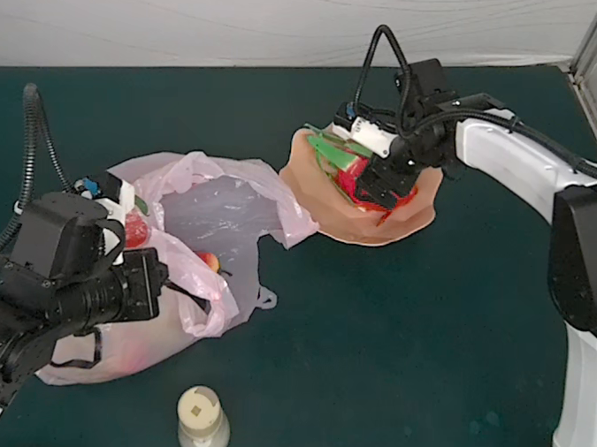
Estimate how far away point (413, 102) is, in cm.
82.2
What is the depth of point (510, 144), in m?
0.67
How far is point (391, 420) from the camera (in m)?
0.83
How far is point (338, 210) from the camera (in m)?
1.03
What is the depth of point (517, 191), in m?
0.65
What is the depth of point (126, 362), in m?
0.79
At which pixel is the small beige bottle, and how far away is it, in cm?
(204, 431), 73.7 cm
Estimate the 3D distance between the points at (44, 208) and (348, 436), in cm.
52.3
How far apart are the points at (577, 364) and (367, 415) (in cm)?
30.8
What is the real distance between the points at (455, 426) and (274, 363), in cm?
24.5
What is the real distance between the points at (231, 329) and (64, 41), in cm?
68.4
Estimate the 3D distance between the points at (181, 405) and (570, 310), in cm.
42.7
